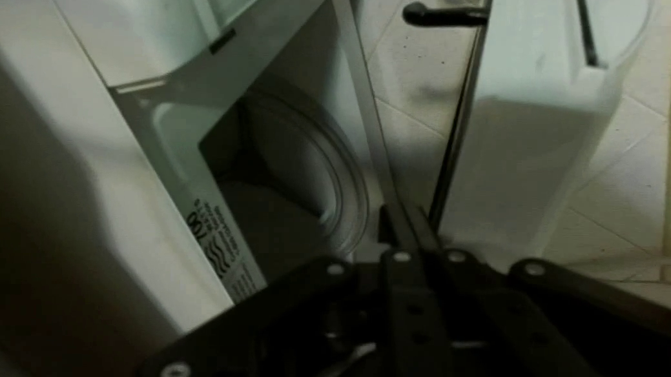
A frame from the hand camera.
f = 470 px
Is it the case that point (24,6) lies farther from the camera than the label at pixel (223,248)?
Answer:
no
More than 43 centimeters between the camera and point (106,307)?
Answer:
no
From the camera, how far is point (195,144)? I need it in cm. Number only.
Answer:
19.2
the camera and point (84,75) more than 30 centimeters apart?
Answer:
no
Point (349,104) is it farther from camera than point (118,263)?
Answer:
yes
I'd like the distance from the camera to point (294,40). I need it in cm. Number only.
Answer:
35.5
What is the true 3D distance from the label at pixel (223,248) to point (118,263)? I need it in cm. Number only.
Answer:
4.9
